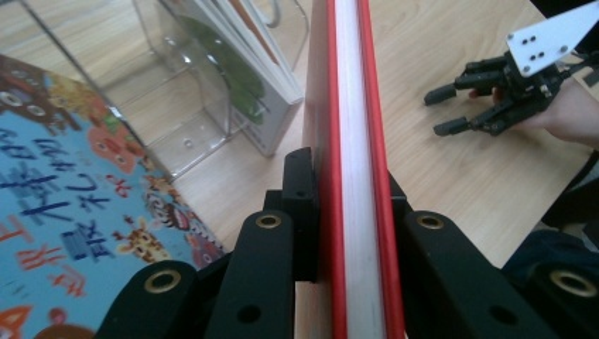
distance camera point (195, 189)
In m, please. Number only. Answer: 0.33
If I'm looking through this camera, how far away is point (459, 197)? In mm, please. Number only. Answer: 405
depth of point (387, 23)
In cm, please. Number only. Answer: 46
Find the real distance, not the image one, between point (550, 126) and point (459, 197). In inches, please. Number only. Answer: 5
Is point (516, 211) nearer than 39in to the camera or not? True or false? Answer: True.
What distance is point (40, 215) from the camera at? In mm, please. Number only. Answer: 158
